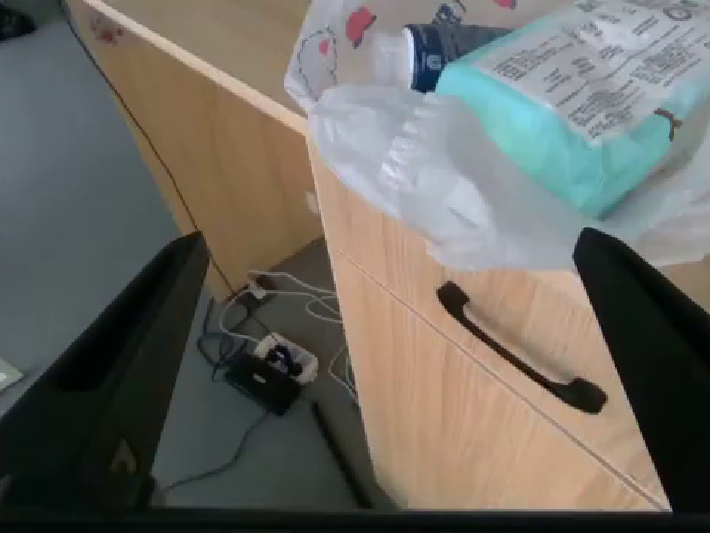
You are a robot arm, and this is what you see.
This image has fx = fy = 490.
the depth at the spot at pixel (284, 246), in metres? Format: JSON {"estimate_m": 1.556}
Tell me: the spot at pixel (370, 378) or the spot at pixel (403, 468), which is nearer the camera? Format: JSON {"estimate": "spot at pixel (370, 378)"}
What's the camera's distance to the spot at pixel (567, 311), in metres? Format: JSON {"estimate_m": 0.275}
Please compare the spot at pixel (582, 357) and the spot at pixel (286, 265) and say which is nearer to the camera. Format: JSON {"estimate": "spot at pixel (582, 357)"}
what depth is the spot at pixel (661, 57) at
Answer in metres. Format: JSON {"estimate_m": 0.259}
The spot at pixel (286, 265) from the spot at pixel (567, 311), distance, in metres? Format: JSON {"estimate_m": 1.355}
